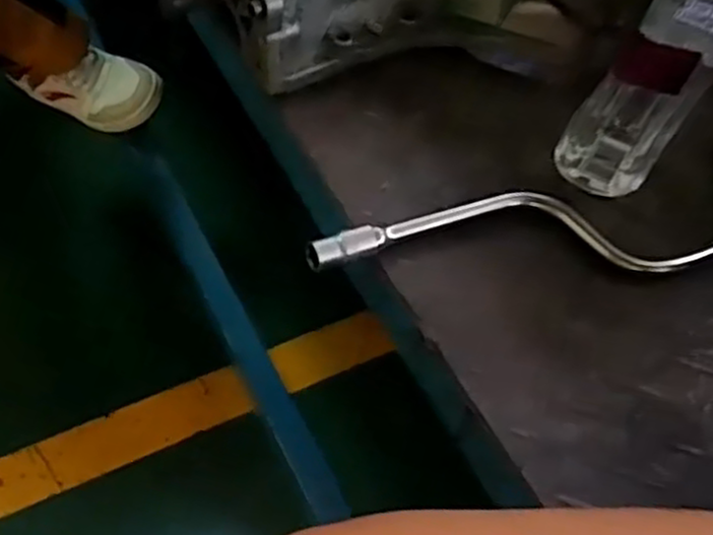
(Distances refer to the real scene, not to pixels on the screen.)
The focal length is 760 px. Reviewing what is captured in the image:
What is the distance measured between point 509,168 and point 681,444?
8.11 inches

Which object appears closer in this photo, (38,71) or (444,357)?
(444,357)

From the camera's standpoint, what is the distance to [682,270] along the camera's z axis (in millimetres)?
517

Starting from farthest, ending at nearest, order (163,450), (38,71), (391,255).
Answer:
(163,450), (38,71), (391,255)

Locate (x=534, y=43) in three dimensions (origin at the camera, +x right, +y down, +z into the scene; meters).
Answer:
(0.121, -0.157, 0.575)

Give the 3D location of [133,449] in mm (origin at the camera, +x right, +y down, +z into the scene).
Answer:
(-337, 276, 1089)

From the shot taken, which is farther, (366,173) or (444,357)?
(366,173)

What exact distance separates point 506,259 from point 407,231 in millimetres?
64

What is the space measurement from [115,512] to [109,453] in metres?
0.104

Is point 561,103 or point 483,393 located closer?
point 483,393

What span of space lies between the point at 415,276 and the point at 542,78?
0.197m

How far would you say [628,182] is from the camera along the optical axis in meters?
0.534

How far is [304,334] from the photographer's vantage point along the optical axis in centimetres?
119.1

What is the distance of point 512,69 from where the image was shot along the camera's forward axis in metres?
0.578

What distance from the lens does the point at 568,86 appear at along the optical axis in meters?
0.582

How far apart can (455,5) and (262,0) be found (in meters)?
0.156

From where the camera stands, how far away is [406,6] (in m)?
0.555

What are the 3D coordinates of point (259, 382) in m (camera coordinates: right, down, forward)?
(-0.122, 0.143, 0.918)

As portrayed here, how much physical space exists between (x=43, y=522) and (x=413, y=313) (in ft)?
2.709

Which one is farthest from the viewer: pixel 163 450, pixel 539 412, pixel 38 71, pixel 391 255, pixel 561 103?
pixel 163 450

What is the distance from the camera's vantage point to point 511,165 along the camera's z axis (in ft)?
1.784

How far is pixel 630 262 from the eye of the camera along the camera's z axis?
51.5cm

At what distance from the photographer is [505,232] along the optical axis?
496mm
